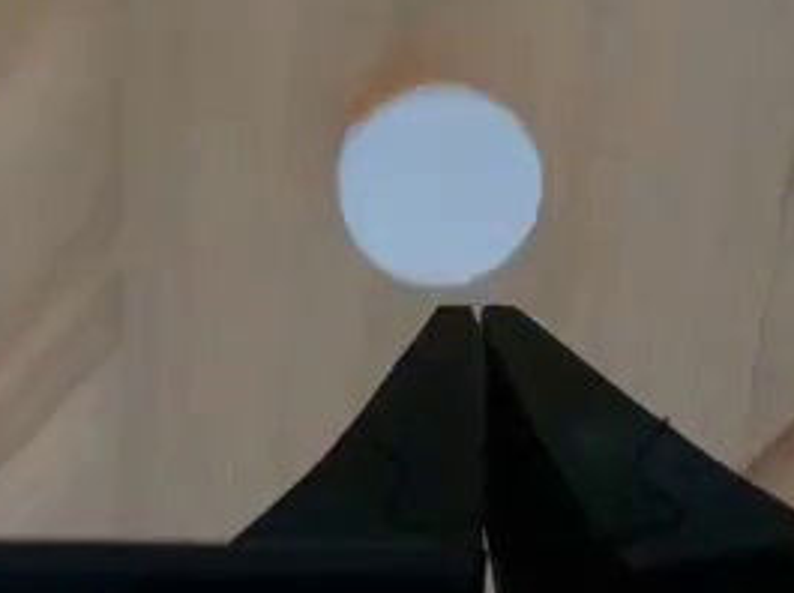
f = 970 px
the white cap @ <441, 175> physical width - 1.7 inches
the white cap @ <441, 175> depth from viewpoint - 8.3 inches
